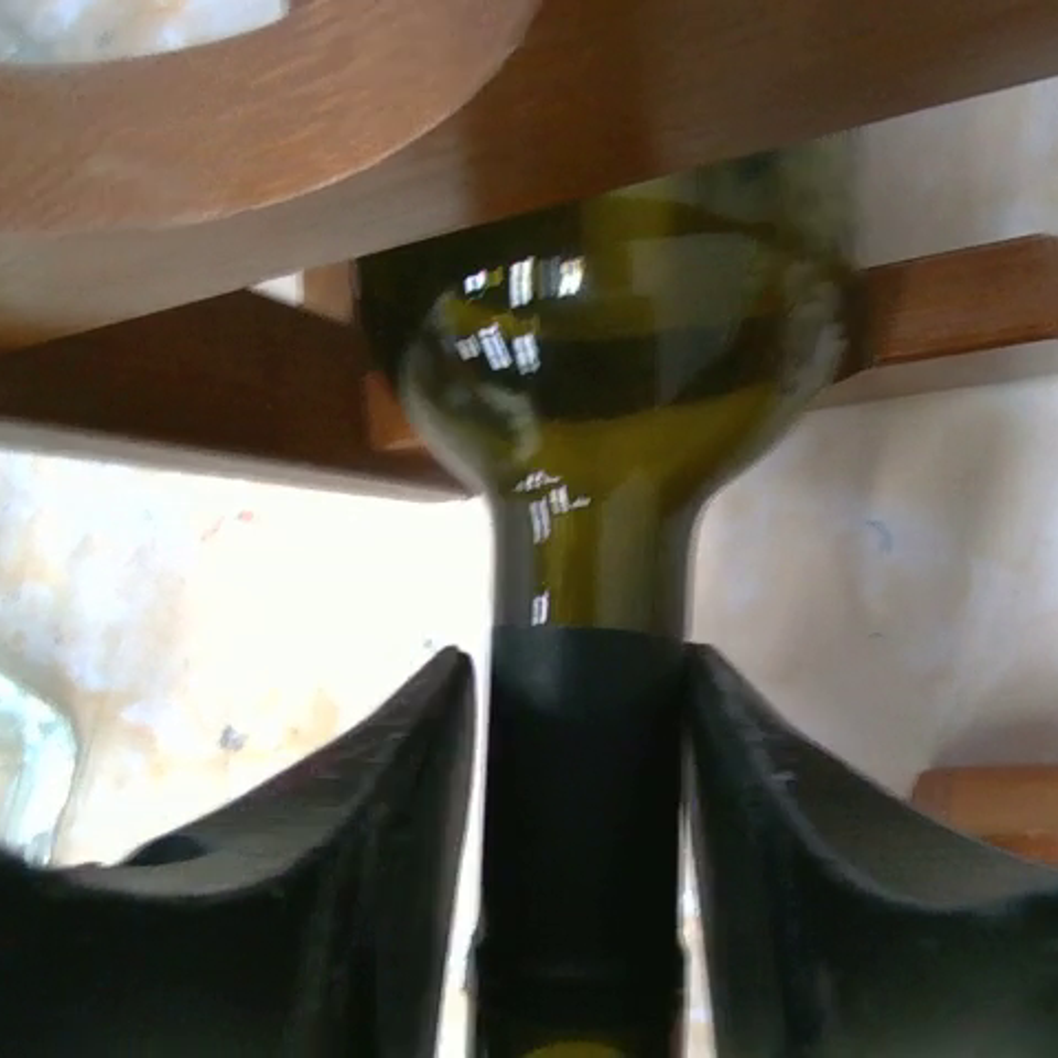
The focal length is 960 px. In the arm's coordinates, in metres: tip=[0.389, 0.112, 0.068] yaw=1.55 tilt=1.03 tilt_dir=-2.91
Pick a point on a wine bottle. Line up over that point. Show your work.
Wine bottle: pixel (607, 353)
Spot straight below the gripper: (579, 666)
Error right in the picture ≈ 0.017 m
Error up in the picture ≈ 0.039 m
Picture right, in the arm's axes = (cos(yaw), sin(yaw)) = (cos(1.55), sin(1.55)) = (0.021, 1.000)
Picture up, in the arm's axes = (-sin(yaw), cos(yaw)) = (-1.000, 0.021)
Move = error right × picture right + error up × picture up = 0.017 × (0.021, 1.000) + 0.039 × (-1.000, 0.021) = (-0.039, 0.018) m
Goal = tip + move = (0.389, 0.112) + (-0.039, 0.018) = (0.350, 0.130) m
Length of the move = √((-0.039)² + 0.018²) = 0.043 m
Lined up before moving (within 0.02 m)? 0.043 ≥ 0.02, so no
